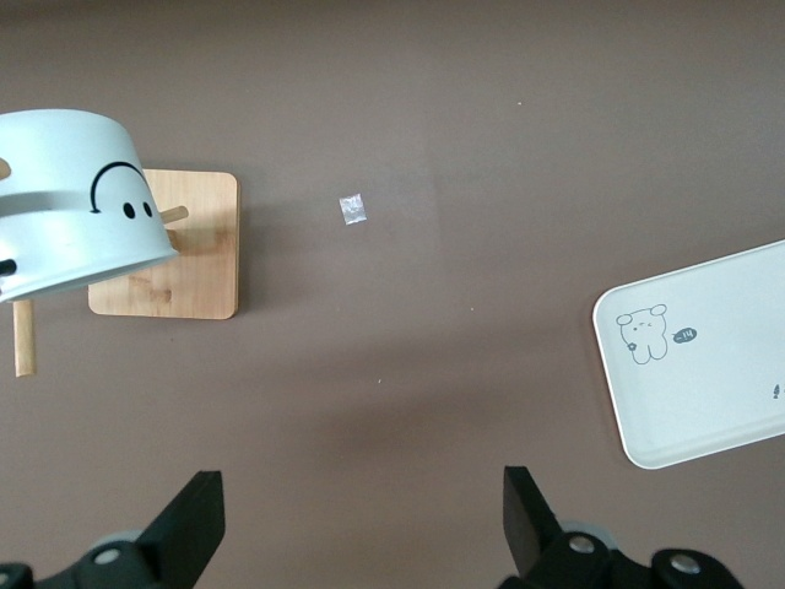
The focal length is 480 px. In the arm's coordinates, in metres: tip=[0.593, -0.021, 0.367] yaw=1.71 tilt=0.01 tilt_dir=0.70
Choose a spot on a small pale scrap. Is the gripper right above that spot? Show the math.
Small pale scrap: at (353, 209)
Spot straight below the gripper: (385, 322)
Error right in the picture: about -0.034 m
Error up in the picture: about 0.128 m
Picture right, in the arm's axes = (cos(yaw), sin(yaw)) = (cos(1.71), sin(1.71)) = (-0.139, 0.990)
Picture up, in the arm's axes = (-sin(yaw), cos(yaw)) = (-0.990, -0.139)
Move = error right * picture right + error up * picture up = -0.034 * (-0.139, 0.990) + 0.128 * (-0.990, -0.139) = (-0.122, -0.051) m
New position = tip + move = (0.593, -0.021) + (-0.122, -0.051) = (0.471, -0.072) m
Distance to move = sqrt((-0.122)^2 + (-0.051)^2) = 0.132 m
Lined up (within 0.02 m)? 0.132 >= 0.02, so no
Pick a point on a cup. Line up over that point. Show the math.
Cup: at (72, 204)
Spot straight below the gripper: (385, 322)
Error right in the picture: about -0.155 m
Error up in the picture: about 0.106 m
Picture right, in the arm's axes = (cos(yaw), sin(yaw)) = (cos(1.71), sin(1.71)) = (-0.139, 0.990)
Picture up, in the arm's axes = (-sin(yaw), cos(yaw)) = (-0.990, -0.139)
Move = error right * picture right + error up * picture up = -0.155 * (-0.139, 0.990) + 0.106 * (-0.990, -0.139) = (-0.083, -0.168) m
New position = tip + move = (0.593, -0.021) + (-0.083, -0.168) = (0.510, -0.189) m
Distance to move = sqrt((-0.083)^2 + (-0.168)^2) = 0.187 m
Already lined up (within 0.02 m)? 0.187 >= 0.02, so no
